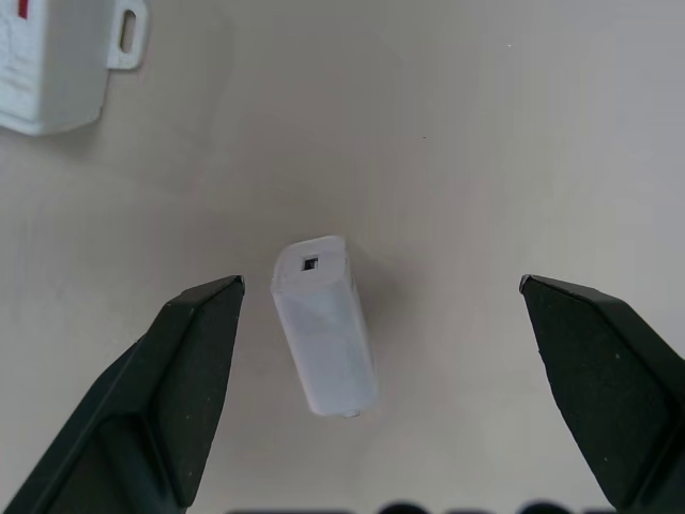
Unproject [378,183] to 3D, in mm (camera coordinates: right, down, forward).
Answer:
(11, -25, 138)

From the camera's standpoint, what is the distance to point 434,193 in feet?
0.46

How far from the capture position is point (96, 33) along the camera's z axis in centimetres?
11.1

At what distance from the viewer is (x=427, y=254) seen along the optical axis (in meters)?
0.15

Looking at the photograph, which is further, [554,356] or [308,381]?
[308,381]

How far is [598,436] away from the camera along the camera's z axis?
7.4 centimetres

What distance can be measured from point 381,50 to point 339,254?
6.1cm

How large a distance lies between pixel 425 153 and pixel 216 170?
6.7 cm

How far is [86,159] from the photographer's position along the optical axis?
0.428ft

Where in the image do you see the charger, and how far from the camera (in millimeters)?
(320, 324), 122 millimeters

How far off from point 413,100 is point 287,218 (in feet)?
0.18

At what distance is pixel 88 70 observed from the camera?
0.372 feet

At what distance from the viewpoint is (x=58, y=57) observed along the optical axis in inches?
4.03

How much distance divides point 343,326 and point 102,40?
0.339ft

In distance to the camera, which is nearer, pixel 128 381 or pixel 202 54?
pixel 128 381

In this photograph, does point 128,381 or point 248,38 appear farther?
point 248,38

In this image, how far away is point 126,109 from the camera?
0.12 m

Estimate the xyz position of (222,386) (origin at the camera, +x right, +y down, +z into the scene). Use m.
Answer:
(-0.026, 0.027, 0.089)
